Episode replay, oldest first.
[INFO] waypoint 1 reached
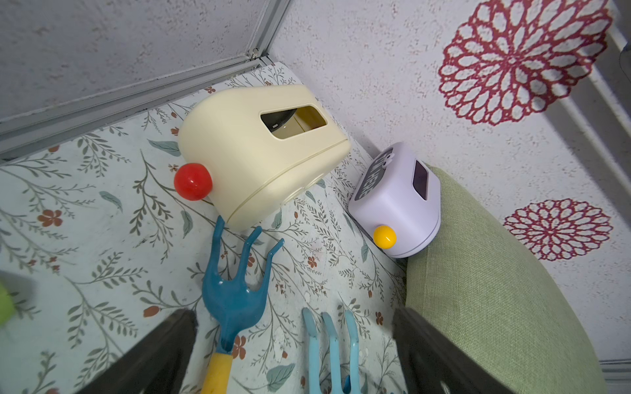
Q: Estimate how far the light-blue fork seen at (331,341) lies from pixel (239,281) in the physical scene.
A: Just about 11.8 cm.
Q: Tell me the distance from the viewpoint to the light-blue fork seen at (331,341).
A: Maybe 23.6 cm.
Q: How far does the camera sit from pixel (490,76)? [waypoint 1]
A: It's 38.6 cm away.
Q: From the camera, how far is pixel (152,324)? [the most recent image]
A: 17.0 cm from the camera.
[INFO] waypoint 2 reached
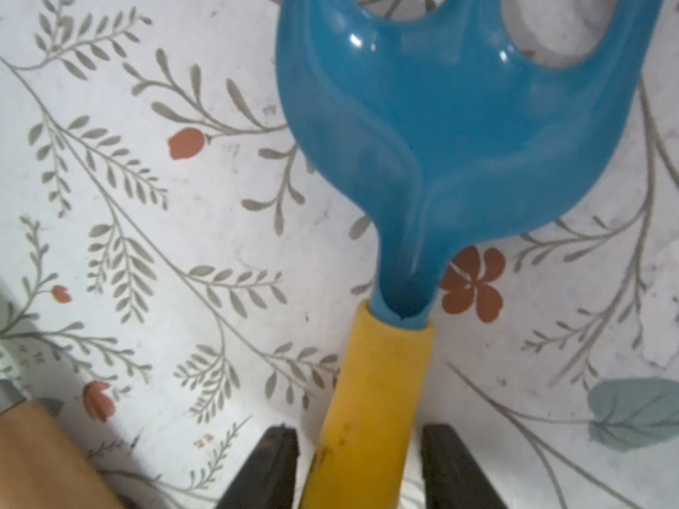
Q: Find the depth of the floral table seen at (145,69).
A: The camera is 9.8 cm from the floral table seen at (145,69).
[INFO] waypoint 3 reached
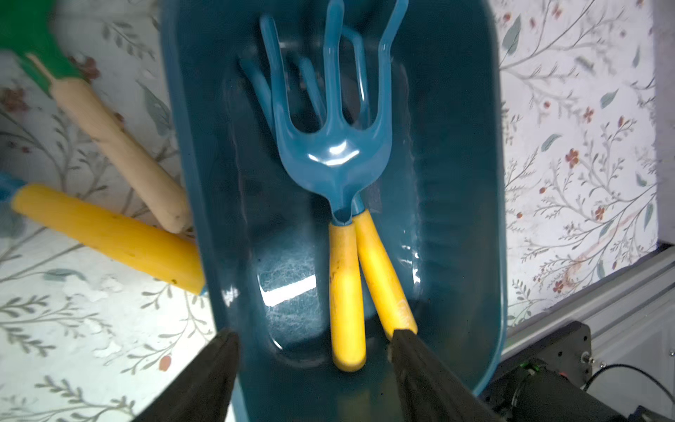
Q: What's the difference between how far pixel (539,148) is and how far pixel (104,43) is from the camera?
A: It's 9.4 cm farther away.
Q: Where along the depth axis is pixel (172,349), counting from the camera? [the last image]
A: Close to 15.6 cm.
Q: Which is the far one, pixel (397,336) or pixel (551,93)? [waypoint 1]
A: Farther: pixel (551,93)
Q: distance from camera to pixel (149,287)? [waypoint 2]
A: Close to 10.9 cm.
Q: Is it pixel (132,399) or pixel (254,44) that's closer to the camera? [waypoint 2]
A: It's pixel (254,44).
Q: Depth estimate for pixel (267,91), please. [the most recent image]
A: The camera is 13.9 cm from pixel (267,91).
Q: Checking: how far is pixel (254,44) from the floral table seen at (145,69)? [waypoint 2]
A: Best guess: 3.0 cm.
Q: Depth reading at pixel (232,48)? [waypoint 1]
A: The camera is 43.7 cm from pixel (232,48).
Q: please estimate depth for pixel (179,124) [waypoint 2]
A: I'd estimate 9.8 cm.
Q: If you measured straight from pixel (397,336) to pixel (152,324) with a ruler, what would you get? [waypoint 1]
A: Estimated: 17.8 cm.
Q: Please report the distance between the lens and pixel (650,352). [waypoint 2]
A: The depth is 7.8 cm.
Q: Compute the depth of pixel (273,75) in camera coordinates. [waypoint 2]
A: Pixel (273,75) sits about 8.9 cm away.
